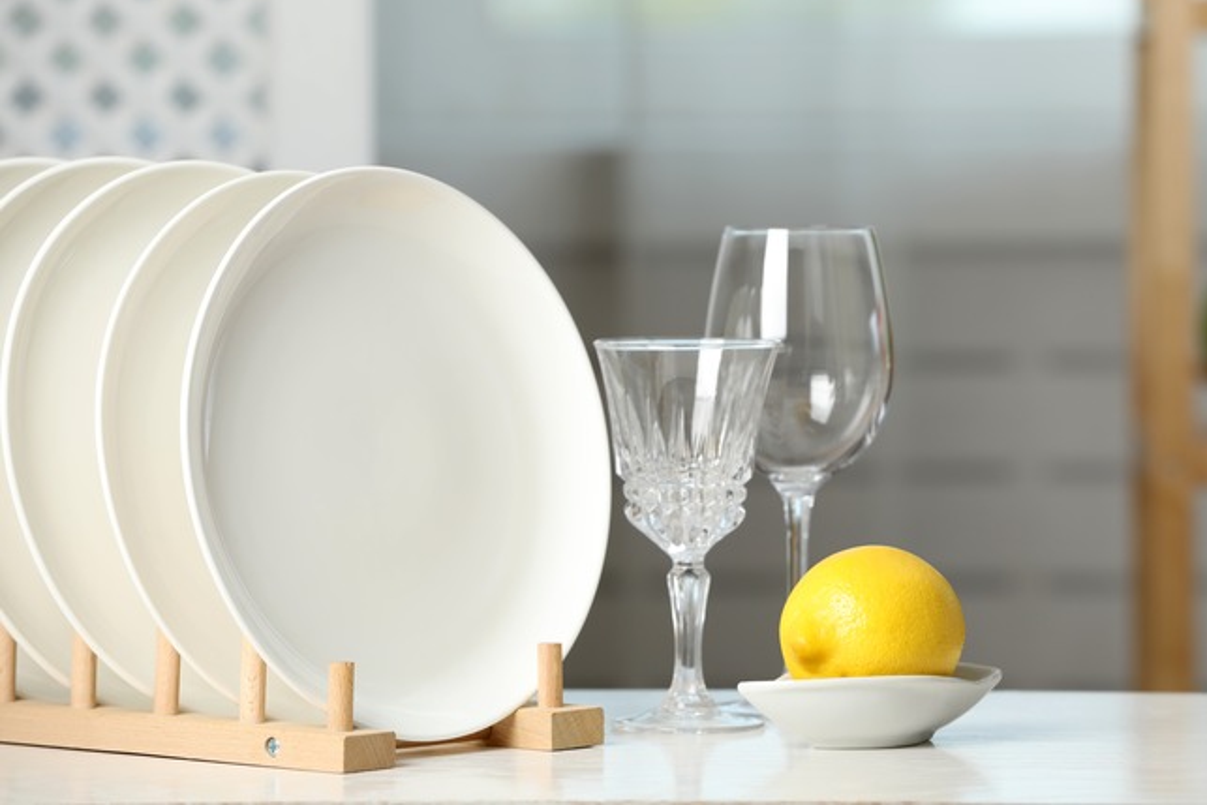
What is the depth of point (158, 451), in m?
1.52
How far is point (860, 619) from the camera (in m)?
1.51
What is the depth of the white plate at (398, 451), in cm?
155.8
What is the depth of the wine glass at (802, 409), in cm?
164.6
